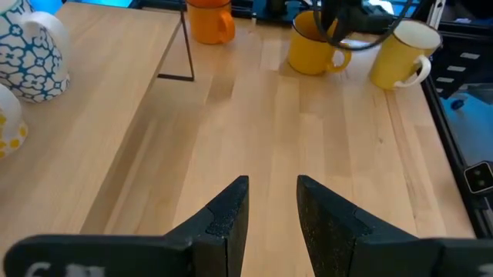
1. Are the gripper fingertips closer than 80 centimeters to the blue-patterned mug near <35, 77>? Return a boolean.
true
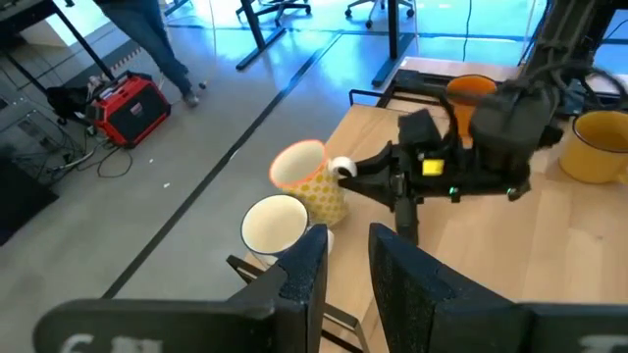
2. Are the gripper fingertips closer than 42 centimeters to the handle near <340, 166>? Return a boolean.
true
